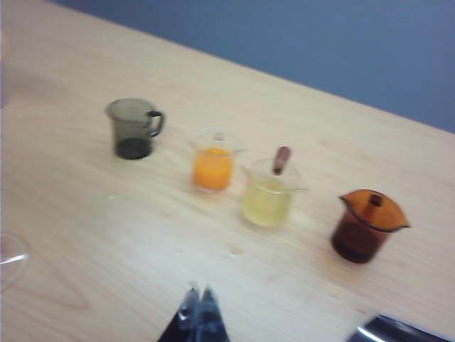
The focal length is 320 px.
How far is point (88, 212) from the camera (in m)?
0.356
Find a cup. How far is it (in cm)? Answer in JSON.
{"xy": [131, 115], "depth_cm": 42.7}
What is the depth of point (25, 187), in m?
0.372
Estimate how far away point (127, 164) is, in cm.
42.5
